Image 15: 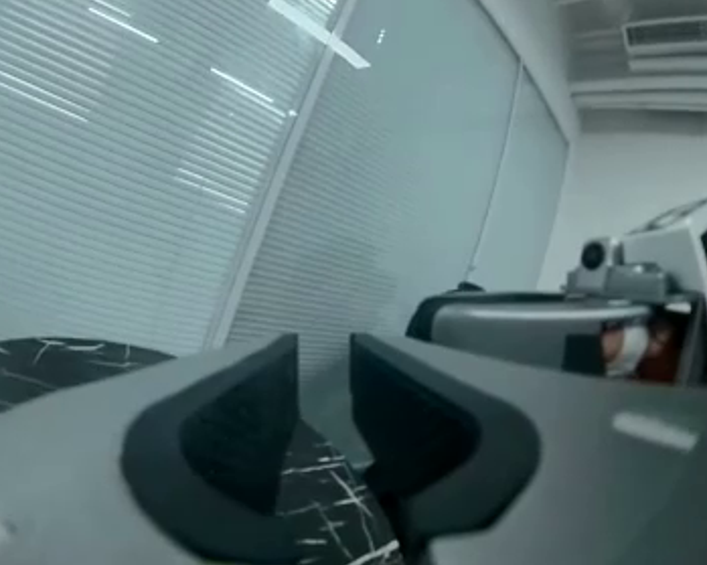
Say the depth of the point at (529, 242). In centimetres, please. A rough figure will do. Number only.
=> 214
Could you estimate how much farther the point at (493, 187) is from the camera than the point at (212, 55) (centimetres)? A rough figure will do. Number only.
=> 101
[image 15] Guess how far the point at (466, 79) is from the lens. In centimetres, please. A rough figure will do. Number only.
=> 117
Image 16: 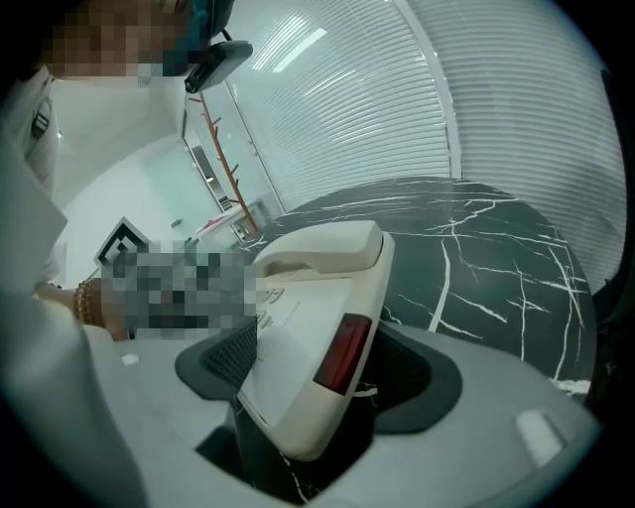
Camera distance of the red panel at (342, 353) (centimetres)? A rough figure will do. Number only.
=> 6
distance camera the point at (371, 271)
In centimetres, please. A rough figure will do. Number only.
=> 9
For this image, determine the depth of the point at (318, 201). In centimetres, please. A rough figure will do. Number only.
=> 64
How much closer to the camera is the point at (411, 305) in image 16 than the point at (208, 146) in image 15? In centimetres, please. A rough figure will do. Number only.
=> 50
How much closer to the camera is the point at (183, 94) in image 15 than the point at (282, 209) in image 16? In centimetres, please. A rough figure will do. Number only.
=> 68
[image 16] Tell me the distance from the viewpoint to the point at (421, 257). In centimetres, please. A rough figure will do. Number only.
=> 20
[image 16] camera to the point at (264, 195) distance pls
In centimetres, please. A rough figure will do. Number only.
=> 128
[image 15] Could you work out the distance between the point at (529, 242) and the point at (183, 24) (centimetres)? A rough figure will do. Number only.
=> 240
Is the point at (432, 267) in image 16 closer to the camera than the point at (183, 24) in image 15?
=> Yes.
